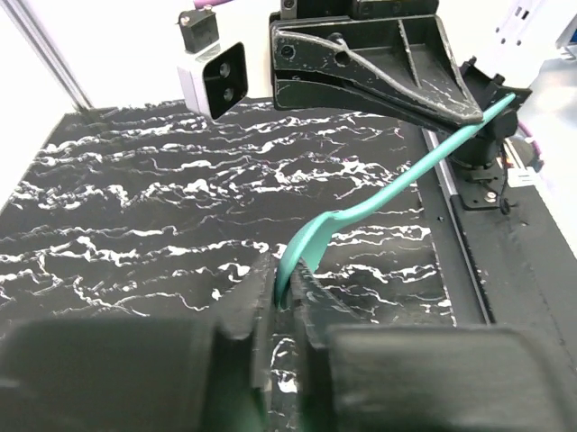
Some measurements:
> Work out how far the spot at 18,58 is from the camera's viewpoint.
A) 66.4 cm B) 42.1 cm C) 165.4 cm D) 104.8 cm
A
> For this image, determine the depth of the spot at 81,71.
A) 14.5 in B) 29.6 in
B
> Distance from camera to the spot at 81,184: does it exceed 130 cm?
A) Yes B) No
B
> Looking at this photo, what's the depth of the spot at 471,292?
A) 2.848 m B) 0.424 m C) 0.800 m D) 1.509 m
B
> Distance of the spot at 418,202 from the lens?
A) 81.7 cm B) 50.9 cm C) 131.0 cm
B
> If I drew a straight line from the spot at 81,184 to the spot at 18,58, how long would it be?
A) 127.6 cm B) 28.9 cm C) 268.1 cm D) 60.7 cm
B
